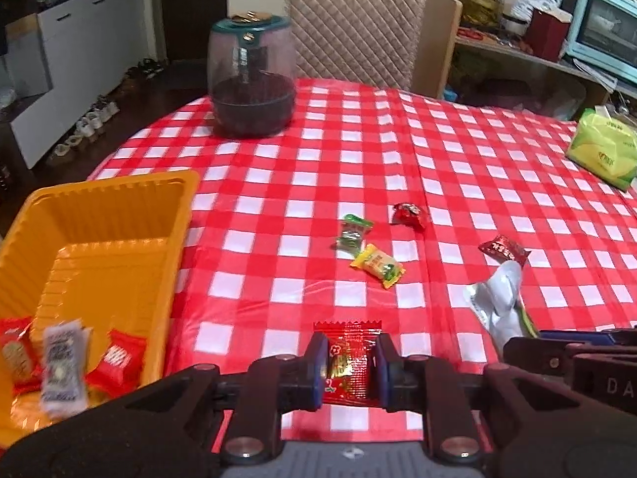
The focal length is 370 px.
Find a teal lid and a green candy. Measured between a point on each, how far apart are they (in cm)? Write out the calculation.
Teal lid: pixel (270, 22), depth ~ 40.0 cm
Green candy: pixel (354, 232), depth ~ 36.8 cm
Gap in the image plane ~ 29.4 cm
Depth gap = 40.0 - 36.8 = 3.2 cm
Distance = sqrt(gap in the image plane**2 + depth gap**2) = sqrt(29.4**2 + 3.2**2) = 29.6 cm
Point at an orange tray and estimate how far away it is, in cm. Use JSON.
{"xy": [130, 206], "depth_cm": 32.9}
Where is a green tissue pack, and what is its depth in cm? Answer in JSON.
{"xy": [605, 149], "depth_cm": 50.9}
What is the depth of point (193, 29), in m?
2.479
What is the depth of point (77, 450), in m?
0.047
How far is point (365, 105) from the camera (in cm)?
59.9
